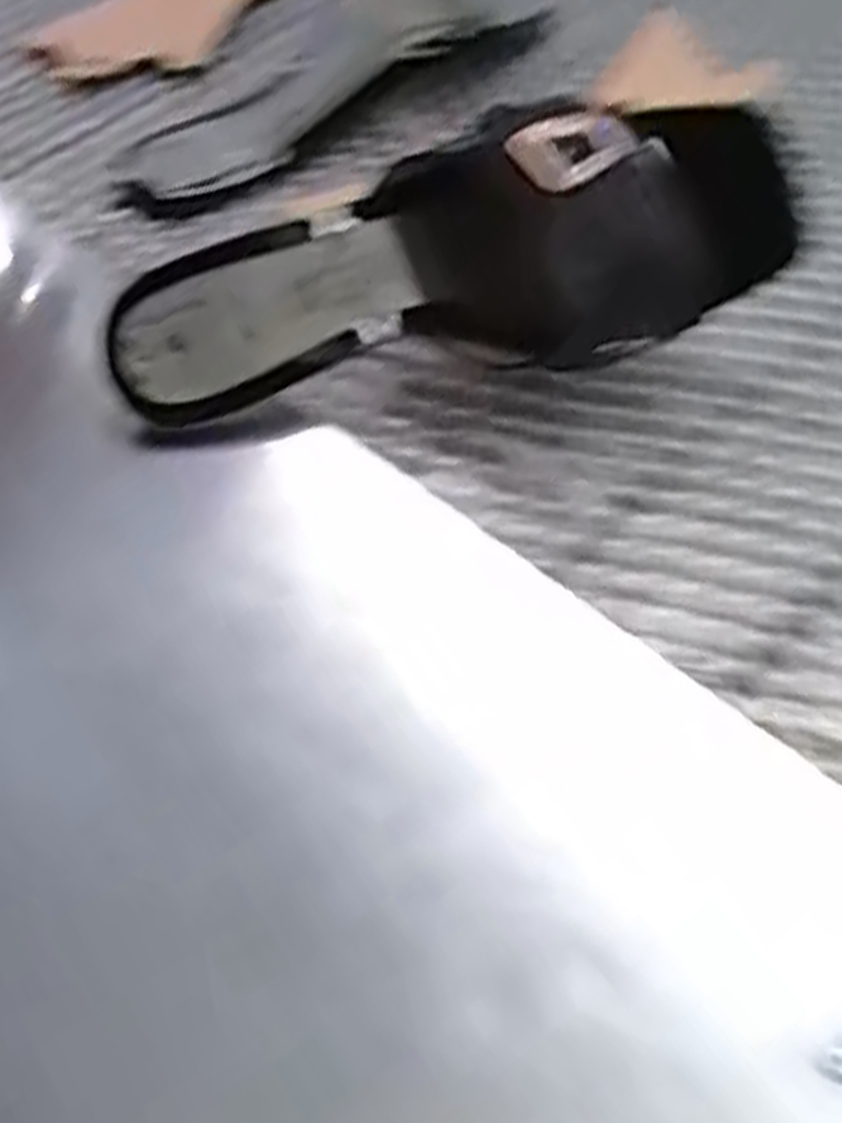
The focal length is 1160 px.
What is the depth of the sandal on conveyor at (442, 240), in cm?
40.2
